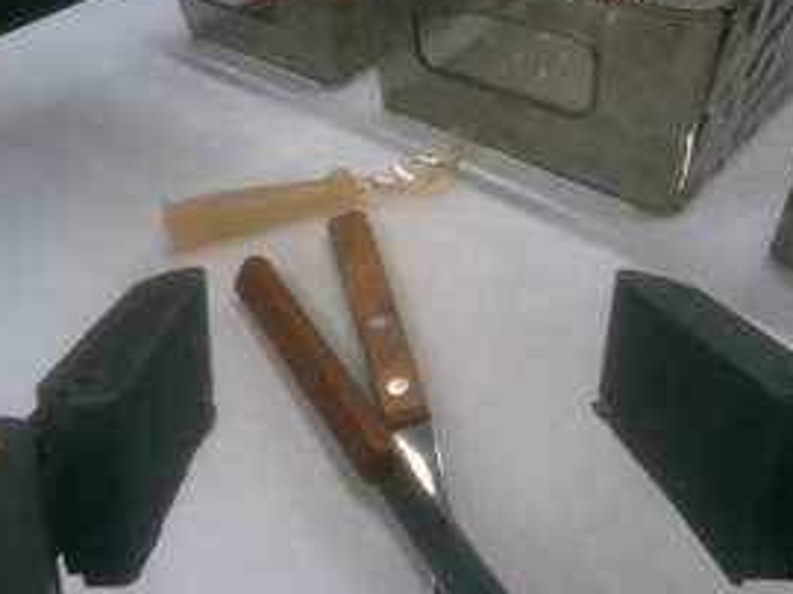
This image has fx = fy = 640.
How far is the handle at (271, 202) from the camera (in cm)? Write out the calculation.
True size ≈ 8.0 cm
Edges: (166, 229), (354, 182)
Size in pixels = √((354 − 166)² + (229 − 182)²) = 194 px
Distance = focal length × true size ÷ size in pixels = 640 × 8.0 ÷ 194 = 26.4 cm
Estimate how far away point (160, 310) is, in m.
0.084
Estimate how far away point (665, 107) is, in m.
0.204
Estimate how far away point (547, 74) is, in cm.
23.1
